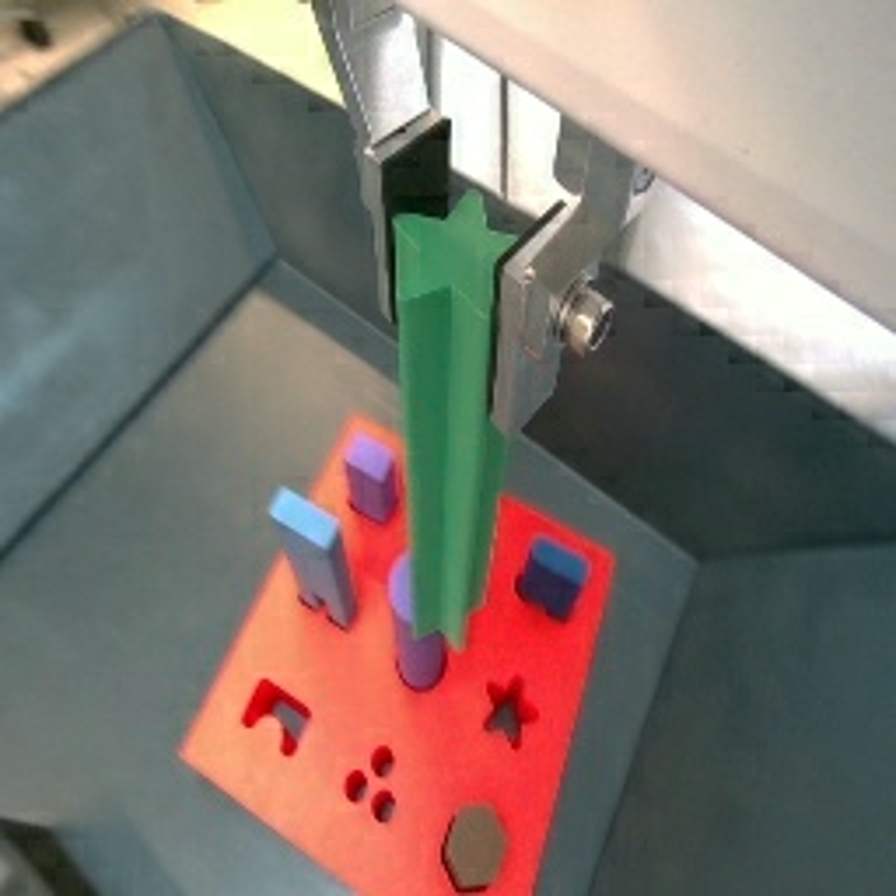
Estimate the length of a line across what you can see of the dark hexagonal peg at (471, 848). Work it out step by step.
Real size ~ 3.2 cm
Edge pixels: (446, 848), (505, 848)
Apparent size = 505 - 446 = 59 px
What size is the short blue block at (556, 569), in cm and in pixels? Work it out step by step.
Real size ~ 4.1 cm
Edge pixels: (540, 602), (566, 549)
Apparent size = sqrt((566 - 540)**2 + (602 - 549)**2) = 59 px
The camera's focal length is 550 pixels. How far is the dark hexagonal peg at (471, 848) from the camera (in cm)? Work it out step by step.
Depth = focal length * real size / apparent size = 550 * 3.2 / 59 = 29.8 cm
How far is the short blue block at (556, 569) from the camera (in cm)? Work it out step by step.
Depth = focal length * real size / apparent size = 550 * 4.1 / 59 = 38.2 cm
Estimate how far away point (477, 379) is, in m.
0.137
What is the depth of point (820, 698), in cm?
33.9
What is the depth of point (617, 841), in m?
0.373
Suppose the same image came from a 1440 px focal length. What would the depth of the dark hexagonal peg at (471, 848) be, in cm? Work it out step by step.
Depth = focal length * real size / apparent size = 1440 * 3.2 / 59 = 78.1 cm
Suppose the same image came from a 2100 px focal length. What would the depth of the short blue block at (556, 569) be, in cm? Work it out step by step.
Depth = focal length * real size / apparent size = 2100 * 4.1 / 59 = 145.9 cm
